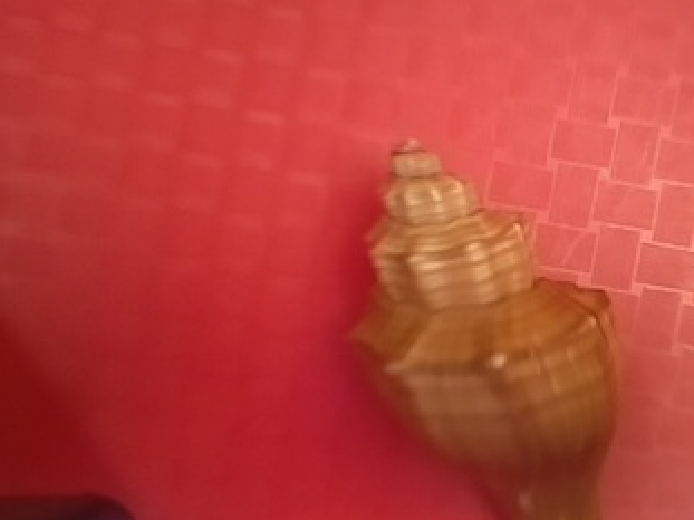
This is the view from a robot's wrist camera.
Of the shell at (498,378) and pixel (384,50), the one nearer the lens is the shell at (498,378).
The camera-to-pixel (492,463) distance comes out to 9.6 centimetres.
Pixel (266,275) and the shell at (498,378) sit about 4.2 centimetres from each other.
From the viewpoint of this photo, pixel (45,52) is 11.8 centimetres away.
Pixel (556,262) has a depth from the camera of 11.4 centimetres.
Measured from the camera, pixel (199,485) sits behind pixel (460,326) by 2.2 centimetres.
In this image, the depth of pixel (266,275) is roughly 11.6 centimetres.
